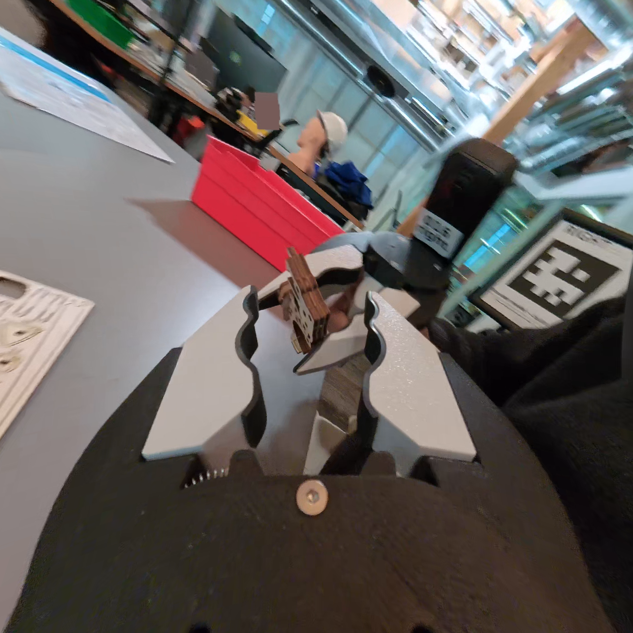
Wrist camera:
What depth would a depth sensor at the camera report for the spot at (443, 41)? No need to be exact. Tell me briefly. It's about 135 in away.
I'm trying to figure out if the spot at (592, 528) or the spot at (31, 108) is closer to the camera. Which? Tell me briefly. That would be the spot at (592, 528).
How far from the camera would you say the spot at (425, 112) is? No need to be exact. Tell me briefly. 180 in from the camera.
Farther one, the spot at (216, 427) or the spot at (586, 158)? Tell me briefly. Probably the spot at (586, 158).
Could you tell me how far apart the spot at (497, 373) and the spot at (592, 528) really are? No need to be exact. Tell me briefly. I get 7 in.
Let me know the depth of the spot at (497, 373). No need to be exact. Tell me briefly. Depth: 13 in.
What's the spatial distance between the spot at (31, 108) and the spot at (216, 427)? No need to be exact. Tell me briefly. Approximately 20 in.
